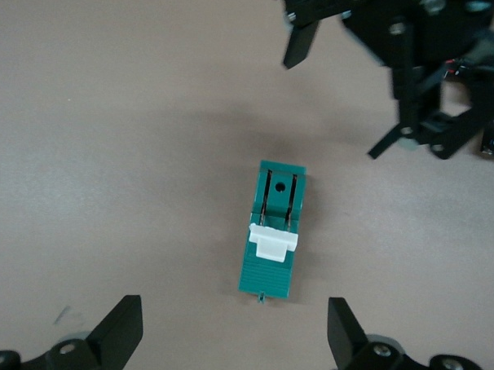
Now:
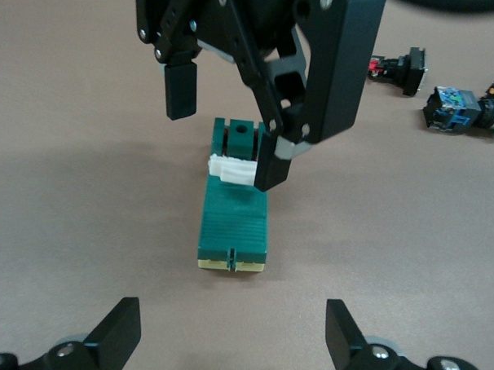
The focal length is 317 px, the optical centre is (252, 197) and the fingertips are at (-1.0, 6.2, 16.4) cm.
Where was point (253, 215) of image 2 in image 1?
[281, 266]
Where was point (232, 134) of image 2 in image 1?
[271, 192]
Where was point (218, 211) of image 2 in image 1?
[254, 262]
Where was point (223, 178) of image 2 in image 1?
[259, 248]
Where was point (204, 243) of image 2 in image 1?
[242, 285]
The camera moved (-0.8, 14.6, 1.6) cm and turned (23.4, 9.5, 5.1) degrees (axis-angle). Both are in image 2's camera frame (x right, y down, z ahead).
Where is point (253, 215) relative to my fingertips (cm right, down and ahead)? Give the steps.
Same point in image 1: (281, 266)
Lens distortion: small
Corrected for the turn = (281, 266) rotated by (-23.4, -9.5, -5.1) degrees = (242, 423)
Parallax in y = 423 - 215 = 208 px
Pixels from centre = 423 - 197 = 226 px
Depth = (focal length * move down - pixels from centre * move ahead) / parallax = (317 * 14.6 - 226 * 1.6) / 208 = (4628.2 - 361.6) / 208 = 4266.6 / 208 = 20.5 cm
Right of the camera = (x - centre x) * depth / focal length = (253 - 252) * 20.5 / 317 = 0.1 cm
Down from the camera = (y - centre y) * depth / focal length = (215 - 197) * 20.5 / 317 = 1.2 cm
Offset = (right, down, depth) - fingertips = (0.1, 1.2, 20.5) - (-1.0, 6.2, 16.4) = (1.1, -5.0, 4.1) cm
Between the fingers? no
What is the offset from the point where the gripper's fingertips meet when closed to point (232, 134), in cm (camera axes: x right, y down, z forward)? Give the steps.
Same point in image 1: (271, 192)
Lens distortion: small
Corrected for the turn = (271, 192) rotated by (-23.4, -9.5, -5.1) degrees = (223, 329)
Parallax in y = 329 - 134 = 195 px
Pixels from centre = 329 - 197 = 132 px
Depth = (focal length * move down - pixels from centre * move ahead) / parallax = (317 * 14.6 - 132 * 1.6) / 195 = (4628.2 - 211.2) / 195 = 4417 / 195 = 22.7 cm
Right of the camera = (x - centre x) * depth / focal length = (232 - 252) * 22.7 / 317 = -1.4 cm
Down from the camera = (y - centre y) * depth / focal length = (134 - 197) * 22.7 / 317 = -4.5 cm
Offset = (right, down, depth) - fingertips = (-1.4, -4.5, 22.7) - (-1.0, 6.2, 16.4) = (-0.4, -10.7, 6.3) cm
Between the fingers? no
